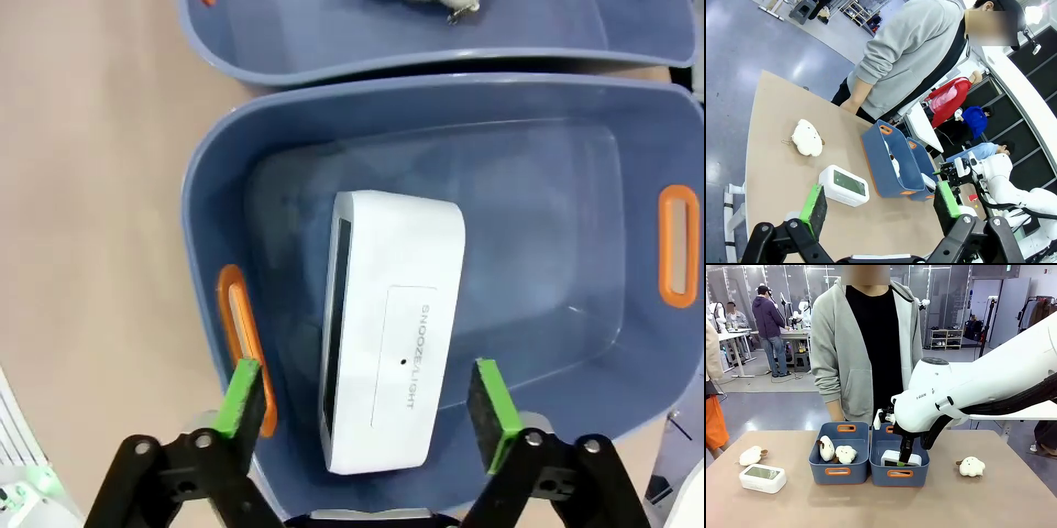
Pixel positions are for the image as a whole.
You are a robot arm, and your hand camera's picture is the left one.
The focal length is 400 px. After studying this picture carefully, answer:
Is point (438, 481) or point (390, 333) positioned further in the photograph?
point (438, 481)

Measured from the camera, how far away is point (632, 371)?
0.778 ft

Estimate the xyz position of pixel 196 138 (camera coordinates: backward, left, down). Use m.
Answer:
(-0.219, 0.095, -0.081)

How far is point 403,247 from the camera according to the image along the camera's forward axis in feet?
0.520

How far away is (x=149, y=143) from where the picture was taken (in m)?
0.215

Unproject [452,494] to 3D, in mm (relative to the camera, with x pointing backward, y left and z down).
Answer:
(-189, -54, 121)

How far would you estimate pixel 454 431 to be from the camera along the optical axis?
0.777ft

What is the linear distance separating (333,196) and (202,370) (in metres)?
0.141

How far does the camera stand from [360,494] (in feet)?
0.658

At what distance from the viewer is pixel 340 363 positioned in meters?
0.165

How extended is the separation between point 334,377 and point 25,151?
25.8 centimetres

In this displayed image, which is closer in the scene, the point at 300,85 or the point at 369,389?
the point at 300,85

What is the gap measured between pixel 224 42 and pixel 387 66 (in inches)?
4.00

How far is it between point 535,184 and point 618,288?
0.382 feet

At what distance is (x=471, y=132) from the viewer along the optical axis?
23.4 centimetres

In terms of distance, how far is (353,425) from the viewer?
171mm

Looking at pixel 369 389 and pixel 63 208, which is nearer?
pixel 369 389
